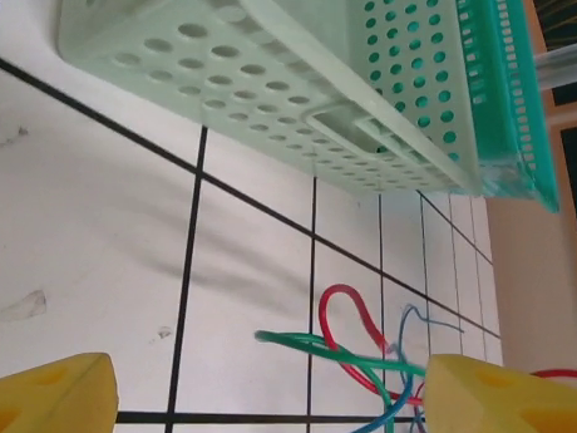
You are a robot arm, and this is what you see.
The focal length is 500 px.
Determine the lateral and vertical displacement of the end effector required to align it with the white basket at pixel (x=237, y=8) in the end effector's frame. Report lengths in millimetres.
To line the gripper up with the white basket at pixel (x=237, y=8) in its own frame, it should move 8 mm to the left and 59 mm up.
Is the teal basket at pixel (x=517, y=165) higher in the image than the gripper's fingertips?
Yes.
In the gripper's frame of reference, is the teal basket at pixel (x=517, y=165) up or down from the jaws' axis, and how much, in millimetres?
For the arm to point straight at the teal basket at pixel (x=517, y=165), its up/down shift in gripper coordinates is 50 mm down.
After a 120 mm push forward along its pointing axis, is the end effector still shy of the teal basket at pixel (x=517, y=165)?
yes
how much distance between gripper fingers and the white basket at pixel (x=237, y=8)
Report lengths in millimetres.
The gap from the gripper tips to the white basket at pixel (x=237, y=8) is around 92 mm.
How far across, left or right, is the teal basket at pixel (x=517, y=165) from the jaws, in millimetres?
The left/right gap between the gripper fingers and the teal basket at pixel (x=517, y=165) measures 160 mm to the right.
